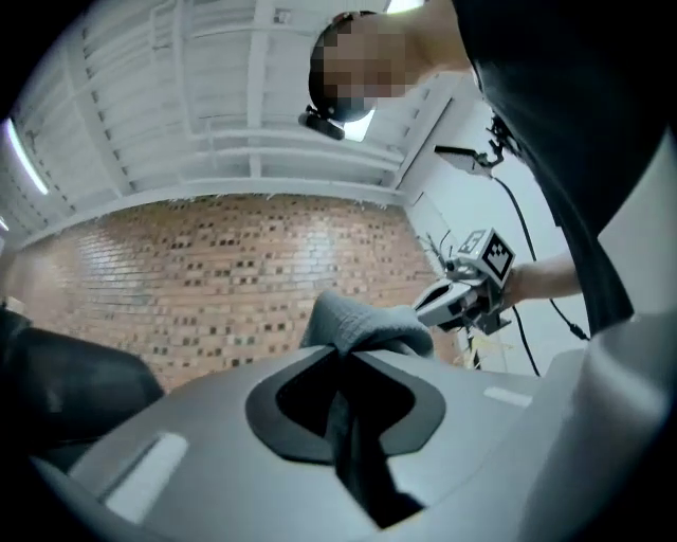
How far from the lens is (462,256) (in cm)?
21.2

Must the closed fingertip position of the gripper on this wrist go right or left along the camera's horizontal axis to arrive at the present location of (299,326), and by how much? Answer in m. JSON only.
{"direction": "left", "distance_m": 0.235}

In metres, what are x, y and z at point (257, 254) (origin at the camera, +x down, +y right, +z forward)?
(-0.100, -0.561, 1.043)

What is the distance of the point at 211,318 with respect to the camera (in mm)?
769

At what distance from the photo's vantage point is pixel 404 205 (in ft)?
5.956

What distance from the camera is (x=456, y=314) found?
0.194 meters

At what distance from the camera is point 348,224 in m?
1.424

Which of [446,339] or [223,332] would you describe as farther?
[446,339]

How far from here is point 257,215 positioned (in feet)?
3.935

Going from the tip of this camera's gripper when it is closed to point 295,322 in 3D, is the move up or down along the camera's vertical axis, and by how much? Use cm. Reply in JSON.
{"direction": "down", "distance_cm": 26.7}

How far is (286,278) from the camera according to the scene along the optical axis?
1024 millimetres

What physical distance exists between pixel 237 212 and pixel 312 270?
0.814 m

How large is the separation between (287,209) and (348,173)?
1013mm

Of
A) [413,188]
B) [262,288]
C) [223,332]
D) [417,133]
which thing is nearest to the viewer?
[223,332]

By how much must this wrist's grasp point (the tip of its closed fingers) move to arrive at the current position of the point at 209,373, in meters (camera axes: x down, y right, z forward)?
(0.509, -0.697, 0.521)

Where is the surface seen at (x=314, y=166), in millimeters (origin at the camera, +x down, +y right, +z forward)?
(-1183, -271, 1656)

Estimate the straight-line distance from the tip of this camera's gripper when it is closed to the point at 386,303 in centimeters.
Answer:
112.1

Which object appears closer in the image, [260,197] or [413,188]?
[260,197]

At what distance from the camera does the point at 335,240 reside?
1.292 metres

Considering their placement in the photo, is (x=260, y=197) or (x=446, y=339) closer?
(x=446, y=339)

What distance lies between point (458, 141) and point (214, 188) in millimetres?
2297

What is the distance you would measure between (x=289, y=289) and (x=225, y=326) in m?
0.443

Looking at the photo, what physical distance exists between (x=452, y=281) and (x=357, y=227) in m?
1.275

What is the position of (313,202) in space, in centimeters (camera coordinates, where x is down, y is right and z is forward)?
(-62.8, -23.2, 144.2)

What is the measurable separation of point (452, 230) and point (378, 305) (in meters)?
0.977

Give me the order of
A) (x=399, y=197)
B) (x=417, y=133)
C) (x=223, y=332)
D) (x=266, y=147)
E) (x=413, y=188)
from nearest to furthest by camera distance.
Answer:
(x=223, y=332)
(x=266, y=147)
(x=417, y=133)
(x=413, y=188)
(x=399, y=197)

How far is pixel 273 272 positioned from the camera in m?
1.018
